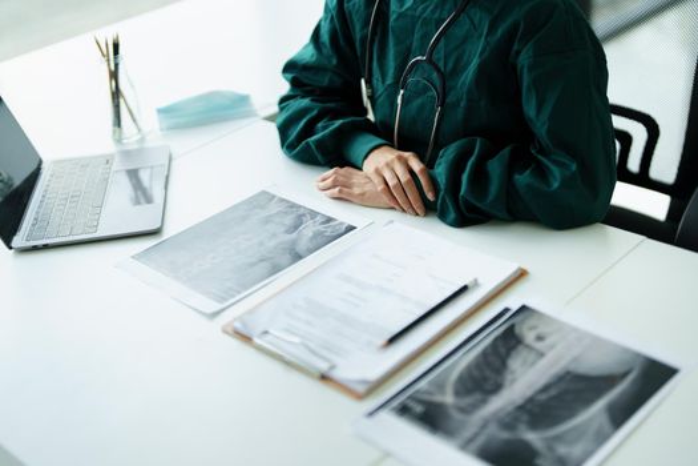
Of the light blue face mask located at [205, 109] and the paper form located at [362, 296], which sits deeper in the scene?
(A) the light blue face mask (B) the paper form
(A)
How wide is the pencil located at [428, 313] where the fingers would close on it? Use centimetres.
0.8 centimetres
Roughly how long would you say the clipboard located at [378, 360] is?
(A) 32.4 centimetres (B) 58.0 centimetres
(A)
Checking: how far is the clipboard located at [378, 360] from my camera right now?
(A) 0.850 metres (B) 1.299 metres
(B)
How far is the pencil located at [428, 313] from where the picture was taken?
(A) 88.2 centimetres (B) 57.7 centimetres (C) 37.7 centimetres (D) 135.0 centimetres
(D)
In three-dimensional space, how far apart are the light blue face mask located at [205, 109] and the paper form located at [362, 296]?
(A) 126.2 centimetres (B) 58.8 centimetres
(B)
